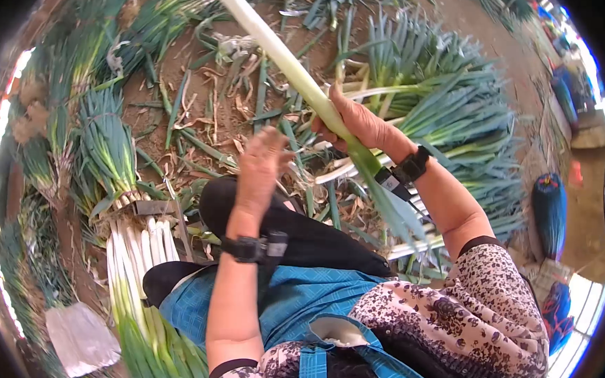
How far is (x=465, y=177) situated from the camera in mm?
721

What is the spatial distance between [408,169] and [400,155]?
2.5 cm

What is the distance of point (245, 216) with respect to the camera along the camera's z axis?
0.958 ft

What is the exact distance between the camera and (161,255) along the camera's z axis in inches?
20.17

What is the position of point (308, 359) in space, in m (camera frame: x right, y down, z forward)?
(0.008, 0.181, 0.174)

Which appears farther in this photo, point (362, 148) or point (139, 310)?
point (139, 310)

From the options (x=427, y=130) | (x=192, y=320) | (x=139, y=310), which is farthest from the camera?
(x=427, y=130)

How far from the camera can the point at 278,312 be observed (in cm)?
29.5

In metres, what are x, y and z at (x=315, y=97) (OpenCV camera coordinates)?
(0.020, -0.137, 0.297)

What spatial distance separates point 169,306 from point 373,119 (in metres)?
0.517

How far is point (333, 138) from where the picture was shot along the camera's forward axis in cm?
33.4

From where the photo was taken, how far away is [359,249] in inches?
15.27

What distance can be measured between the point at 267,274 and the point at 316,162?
0.552 meters

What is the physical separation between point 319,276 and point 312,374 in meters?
0.172

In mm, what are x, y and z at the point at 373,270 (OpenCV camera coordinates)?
(138, 155, 371)

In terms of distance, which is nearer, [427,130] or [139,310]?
[139,310]

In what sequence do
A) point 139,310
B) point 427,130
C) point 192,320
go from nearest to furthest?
point 192,320
point 139,310
point 427,130

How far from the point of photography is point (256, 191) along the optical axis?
0.298 m

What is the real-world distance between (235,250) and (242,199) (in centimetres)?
7.4

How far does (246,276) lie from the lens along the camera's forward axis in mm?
279

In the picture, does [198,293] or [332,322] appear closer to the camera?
[332,322]

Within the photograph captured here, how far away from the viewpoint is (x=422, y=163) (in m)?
0.287

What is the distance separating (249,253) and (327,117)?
233mm
